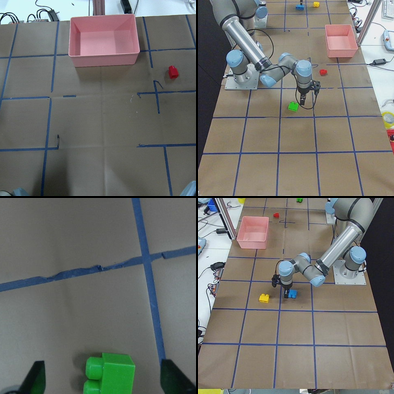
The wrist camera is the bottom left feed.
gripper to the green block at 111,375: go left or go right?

Right.

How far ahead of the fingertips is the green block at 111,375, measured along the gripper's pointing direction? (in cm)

About 6.2 cm.

